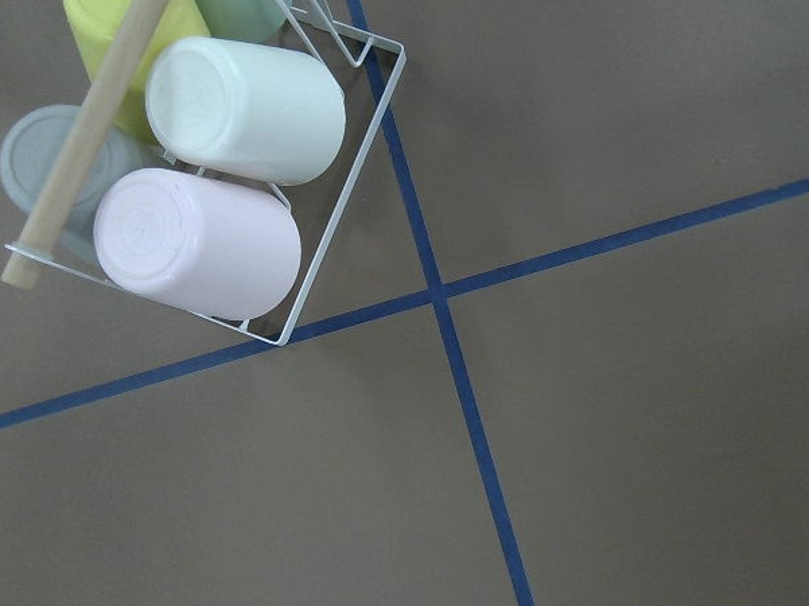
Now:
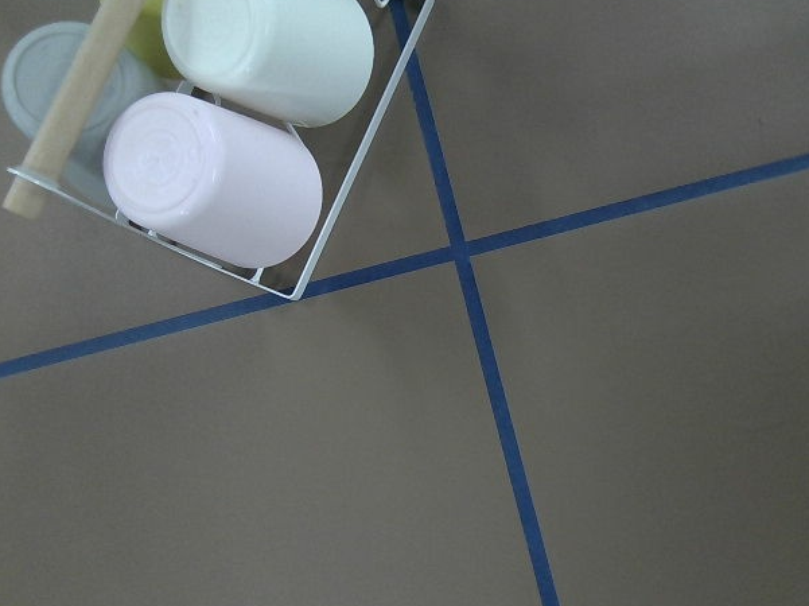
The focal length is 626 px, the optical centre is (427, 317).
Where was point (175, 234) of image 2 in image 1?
[163, 297]
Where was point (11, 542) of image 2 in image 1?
[15, 586]
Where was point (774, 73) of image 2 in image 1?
[728, 116]
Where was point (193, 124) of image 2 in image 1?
[174, 197]
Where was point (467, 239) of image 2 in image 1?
[444, 282]
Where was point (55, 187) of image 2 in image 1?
[49, 260]
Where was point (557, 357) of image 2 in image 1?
[533, 392]
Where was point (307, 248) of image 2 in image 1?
[291, 297]
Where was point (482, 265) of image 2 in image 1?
[459, 307]
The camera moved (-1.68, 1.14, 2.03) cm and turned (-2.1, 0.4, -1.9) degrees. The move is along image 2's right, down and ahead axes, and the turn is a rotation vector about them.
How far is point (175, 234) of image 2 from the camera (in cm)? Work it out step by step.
Same point in image 1: (163, 297)
Lens distortion: small
Corrected for the turn = (163, 297) rotated by (2.1, -0.4, 1.9) degrees = (158, 265)
Disparity in y = 265 - 234 = 31 px
Pixels from centre = 265 - 317 = -52 px
Depth = (focal length * move down - pixels from centre * move ahead) / disparity = (626 * 1.14 - (-52) * 2.03) / 31 = (713.64 - (-105.56)) / 31 = 819.2 / 31 = 26.4 cm
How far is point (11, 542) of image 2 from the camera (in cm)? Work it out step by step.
Same point in image 1: (15, 586)
Lens distortion: small
Corrected for the turn = (15, 586) rotated by (2.1, -0.4, 1.9) degrees = (7, 547)
Disparity in y = 547 - 542 = 5 px, too small to triangulate
Estimated depth ≈ 41.4 cm
